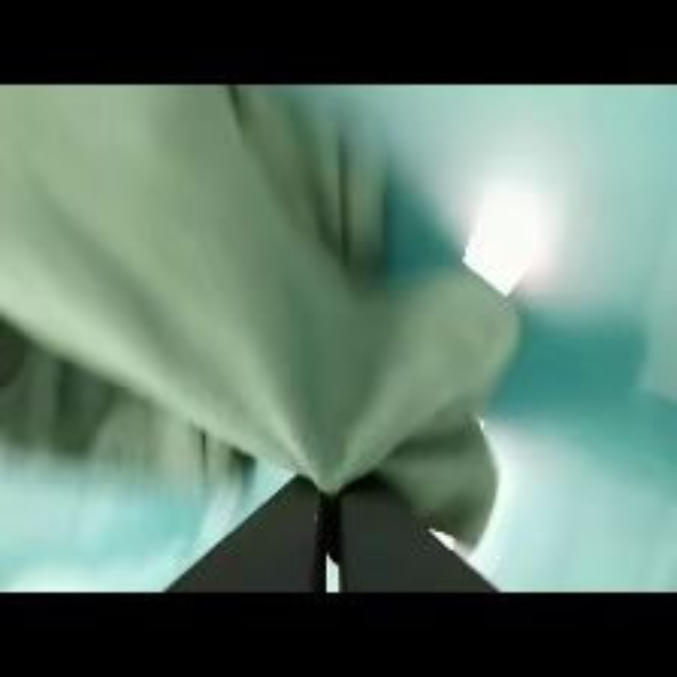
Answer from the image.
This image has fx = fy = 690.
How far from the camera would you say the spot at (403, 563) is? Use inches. The range from the camera to the spot at (403, 563) is 4.6 inches.
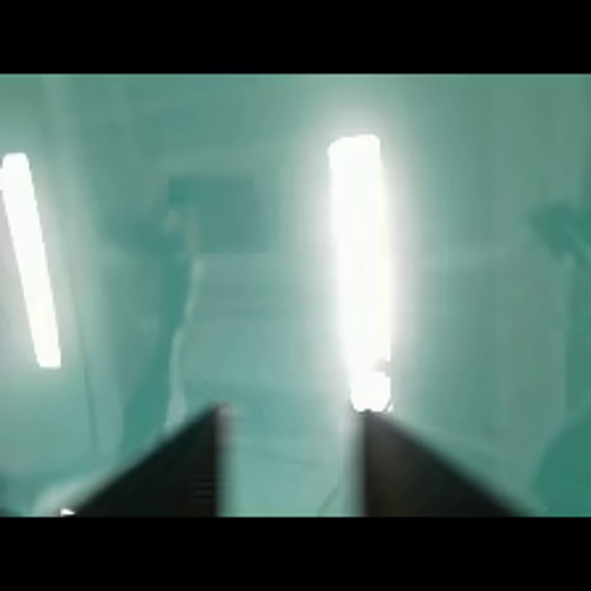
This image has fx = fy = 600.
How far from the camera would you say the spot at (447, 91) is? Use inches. The range from the camera to the spot at (447, 91) is 15.1 inches.
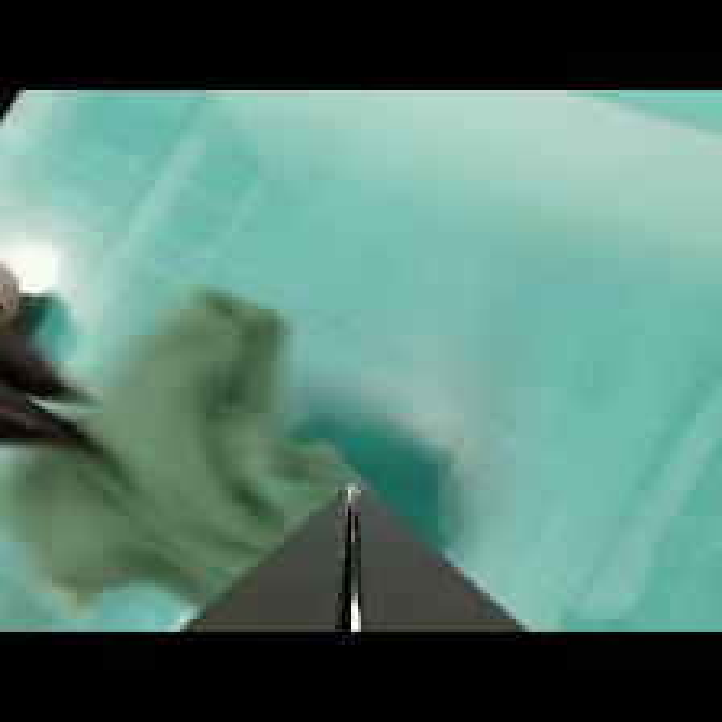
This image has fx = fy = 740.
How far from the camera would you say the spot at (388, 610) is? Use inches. The range from the camera to the spot at (388, 610) is 4.7 inches.
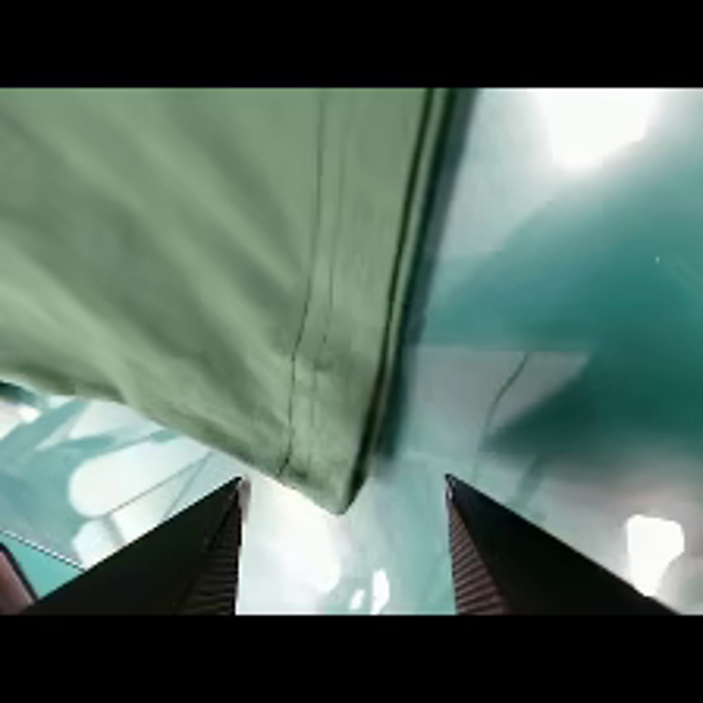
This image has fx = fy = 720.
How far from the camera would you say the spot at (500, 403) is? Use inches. The range from the camera to the spot at (500, 403) is 6.9 inches.
